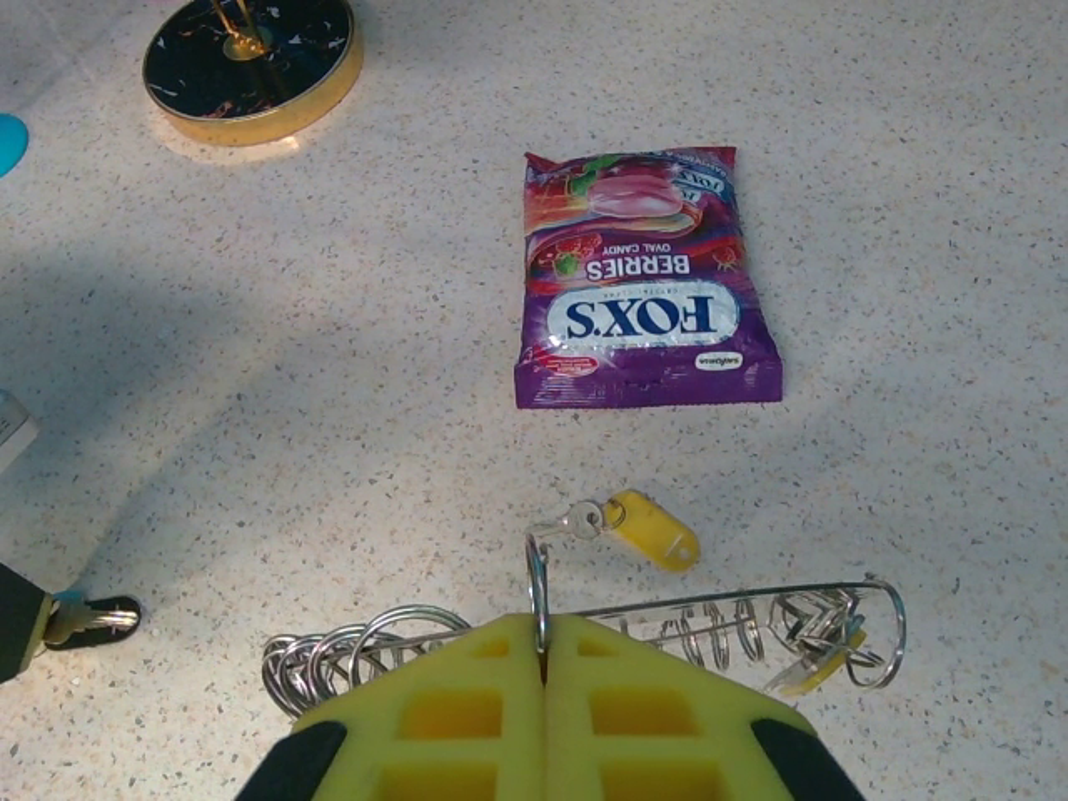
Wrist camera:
Give three numbers, x, y, z, in metres: the position of the yellow-tagged key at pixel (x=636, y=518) relative to the camera, with axes x right, y down, z forward. Answer: (0.048, 0.053, 0.315)
